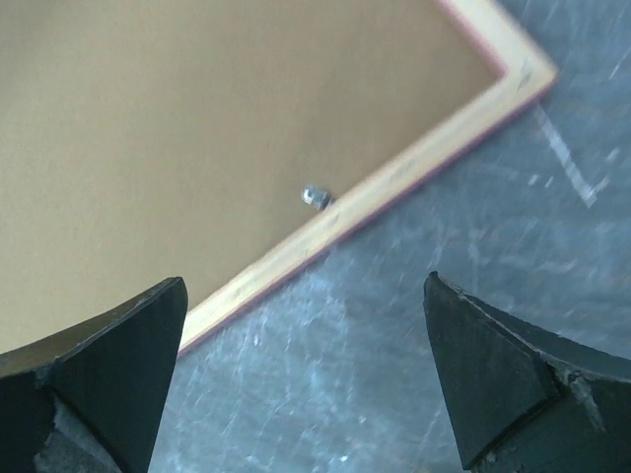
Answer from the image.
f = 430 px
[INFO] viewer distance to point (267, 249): 9.4 inches
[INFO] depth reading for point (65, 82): 11.2 inches
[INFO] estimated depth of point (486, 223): 8.4 inches
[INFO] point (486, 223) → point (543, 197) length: 1.1 inches
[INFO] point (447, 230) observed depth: 8.6 inches
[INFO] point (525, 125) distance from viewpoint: 8.3 inches
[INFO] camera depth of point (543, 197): 8.1 inches
